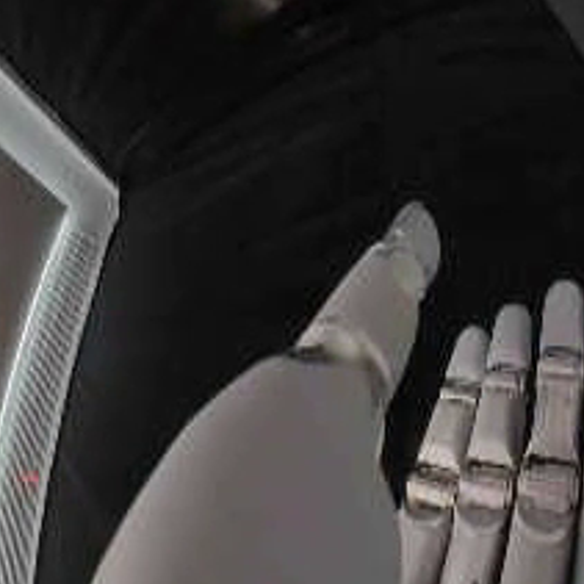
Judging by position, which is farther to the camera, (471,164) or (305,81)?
(305,81)

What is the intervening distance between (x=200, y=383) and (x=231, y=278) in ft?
0.808

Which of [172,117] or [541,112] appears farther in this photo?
[172,117]

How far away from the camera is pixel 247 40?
4.232 feet

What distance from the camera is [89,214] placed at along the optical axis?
160.3 cm

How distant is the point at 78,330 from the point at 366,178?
128.4 cm

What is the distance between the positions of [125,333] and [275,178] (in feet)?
2.214

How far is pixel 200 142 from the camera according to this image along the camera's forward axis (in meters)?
1.466

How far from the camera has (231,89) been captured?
1391 millimetres

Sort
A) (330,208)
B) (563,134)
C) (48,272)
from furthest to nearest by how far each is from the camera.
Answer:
(48,272) > (330,208) > (563,134)

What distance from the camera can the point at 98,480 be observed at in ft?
3.657

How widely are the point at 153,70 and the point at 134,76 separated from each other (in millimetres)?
84

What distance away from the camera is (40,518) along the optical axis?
1.241 m

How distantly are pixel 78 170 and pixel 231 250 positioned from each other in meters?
0.967

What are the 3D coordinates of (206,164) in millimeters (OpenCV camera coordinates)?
(-317, -379, 1374)

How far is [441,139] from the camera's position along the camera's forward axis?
85.1 cm

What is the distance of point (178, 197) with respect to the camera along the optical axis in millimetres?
1398

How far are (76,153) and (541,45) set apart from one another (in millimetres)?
1743

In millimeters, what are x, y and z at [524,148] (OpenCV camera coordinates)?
(500, -284, 727)

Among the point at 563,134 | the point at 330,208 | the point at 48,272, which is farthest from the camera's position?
the point at 48,272

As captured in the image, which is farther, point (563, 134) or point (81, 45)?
point (81, 45)

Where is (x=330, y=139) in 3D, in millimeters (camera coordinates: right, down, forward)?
(101, -349, 1054)

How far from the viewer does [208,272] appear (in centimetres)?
112.5
